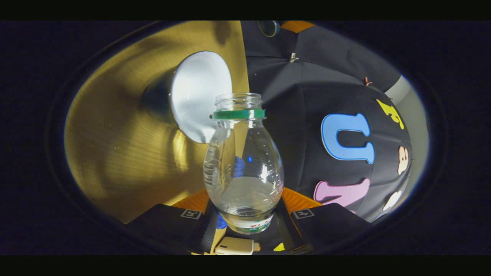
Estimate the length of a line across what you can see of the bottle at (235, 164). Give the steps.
Physical span: about 6.0 cm
Endpoints: (203, 167), (281, 160)
Span in the image = sqrt((281 - 203)^2 + (167 - 160)^2) = 78 px
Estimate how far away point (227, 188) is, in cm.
8.7
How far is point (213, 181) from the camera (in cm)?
9.0
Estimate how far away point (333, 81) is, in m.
0.529
